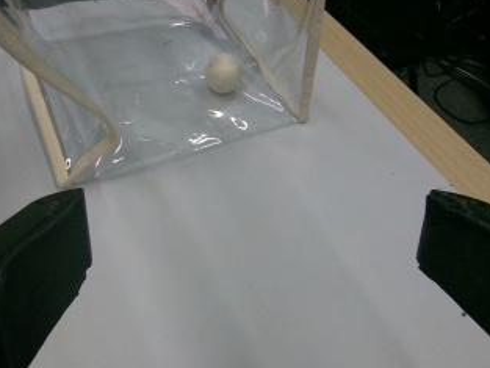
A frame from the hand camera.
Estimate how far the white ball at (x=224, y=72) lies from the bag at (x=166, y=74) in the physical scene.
~7.1 centimetres
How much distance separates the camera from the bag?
~37.4 centimetres
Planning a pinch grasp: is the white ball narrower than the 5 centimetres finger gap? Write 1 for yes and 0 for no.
1
